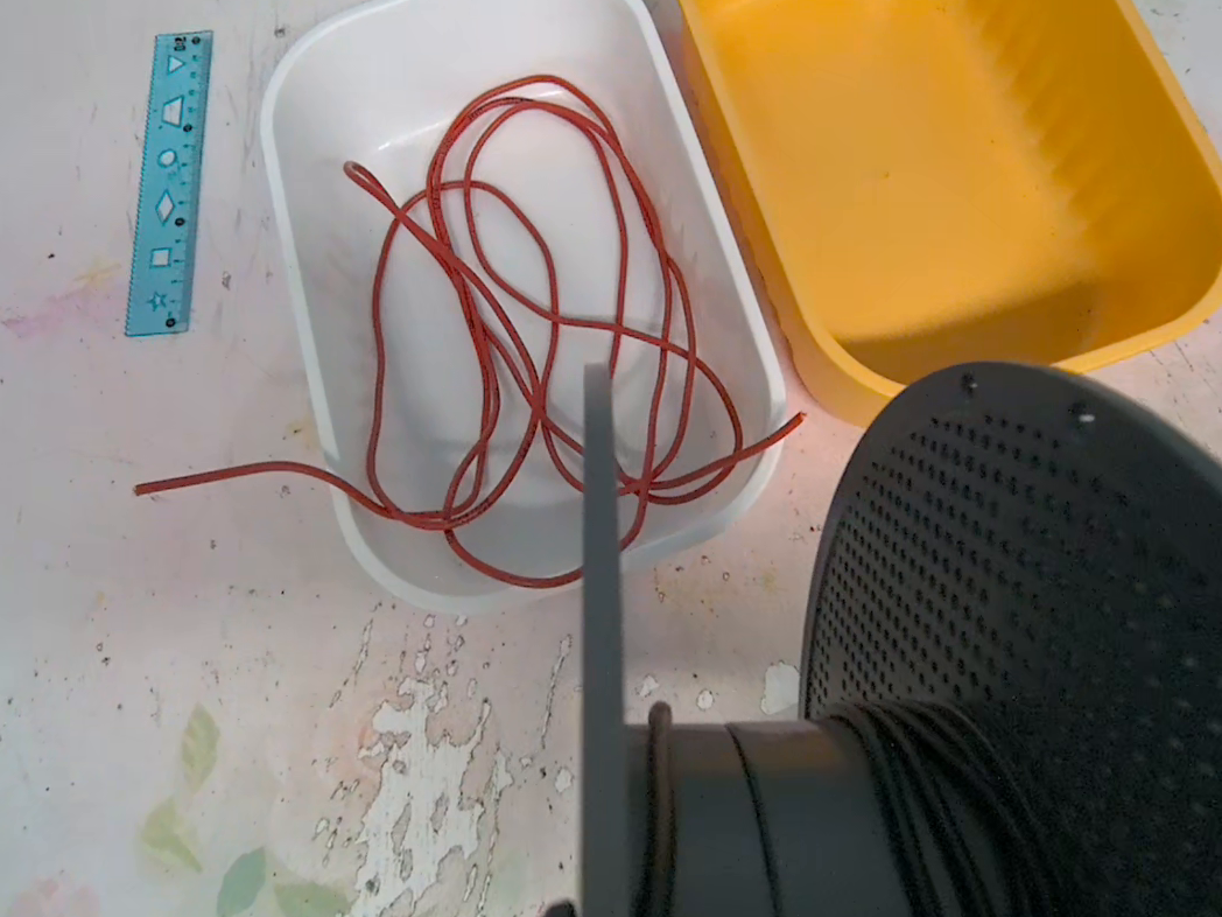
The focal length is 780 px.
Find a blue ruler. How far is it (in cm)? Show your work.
Position in the image: (159, 296)
Edge pixels: (157, 335), (181, 32)
Size in pixels = √((181 − 157)² + (335 − 32)²) = 304 px
Actual size ≈ 16.0 cm
Distance from the camera = focal length × actual size / size in pixels = 780 × 16.0 / 304 = 41.1 cm
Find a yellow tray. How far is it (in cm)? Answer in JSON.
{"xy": [975, 180], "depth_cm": 36.2}
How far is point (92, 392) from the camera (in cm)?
36.6
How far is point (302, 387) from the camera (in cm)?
36.0
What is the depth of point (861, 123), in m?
0.372
